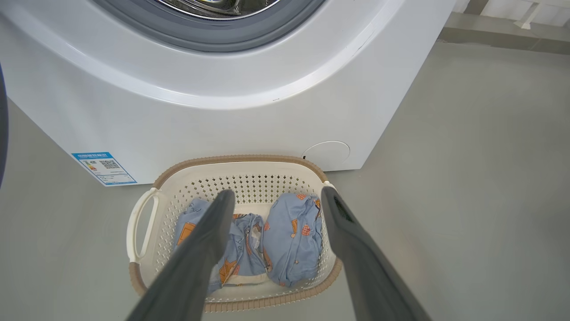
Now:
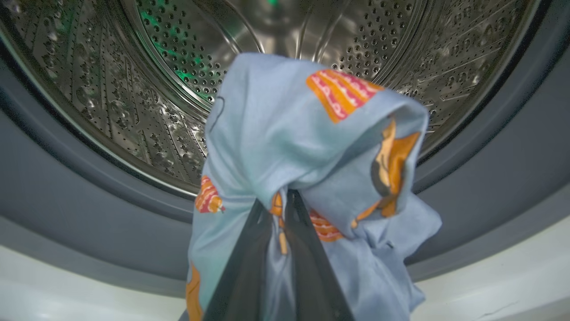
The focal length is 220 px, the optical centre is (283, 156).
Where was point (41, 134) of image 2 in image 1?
out of view
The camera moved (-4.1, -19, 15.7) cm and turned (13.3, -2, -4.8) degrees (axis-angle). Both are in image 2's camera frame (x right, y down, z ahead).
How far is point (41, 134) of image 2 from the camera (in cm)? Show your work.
Same point in image 1: out of view, so can't triangulate
Estimated depth ~ 12.8 cm
